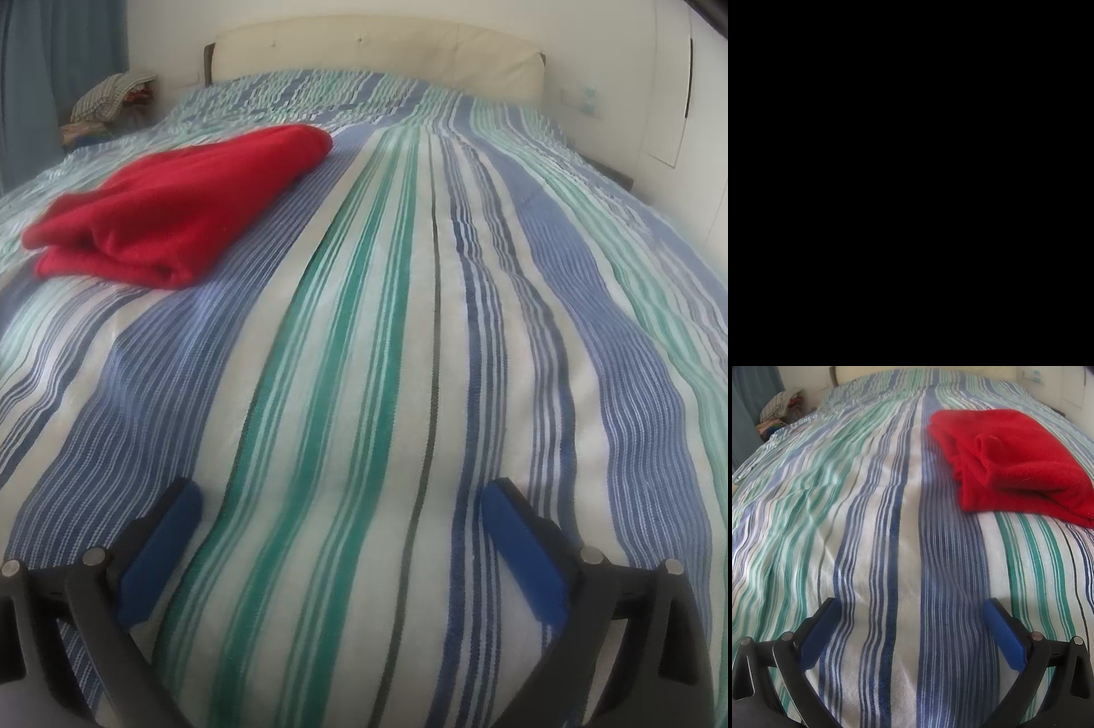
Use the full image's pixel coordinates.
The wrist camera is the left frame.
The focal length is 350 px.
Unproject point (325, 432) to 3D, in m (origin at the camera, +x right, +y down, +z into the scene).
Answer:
(-0.011, 0.019, 0.097)

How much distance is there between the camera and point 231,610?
0.062 m

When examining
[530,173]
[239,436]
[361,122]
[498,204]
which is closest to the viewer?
[239,436]

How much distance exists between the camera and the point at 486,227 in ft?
0.697

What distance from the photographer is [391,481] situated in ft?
0.290

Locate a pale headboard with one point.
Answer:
(375,57)

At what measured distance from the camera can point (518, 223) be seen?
0.227 meters

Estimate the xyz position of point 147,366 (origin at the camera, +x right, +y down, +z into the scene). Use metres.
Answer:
(-0.079, 0.000, 0.110)

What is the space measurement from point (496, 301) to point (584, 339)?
49mm

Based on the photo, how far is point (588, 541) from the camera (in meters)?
0.078

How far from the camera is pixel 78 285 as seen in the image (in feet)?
0.505

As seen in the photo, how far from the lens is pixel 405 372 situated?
0.378 feet

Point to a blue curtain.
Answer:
(27,96)

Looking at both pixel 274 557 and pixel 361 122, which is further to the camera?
pixel 361 122

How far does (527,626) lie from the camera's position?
62 mm

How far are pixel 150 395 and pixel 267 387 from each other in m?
0.042

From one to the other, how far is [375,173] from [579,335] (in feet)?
0.704

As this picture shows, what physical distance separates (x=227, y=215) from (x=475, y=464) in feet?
0.568

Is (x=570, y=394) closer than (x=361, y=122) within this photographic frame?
Yes
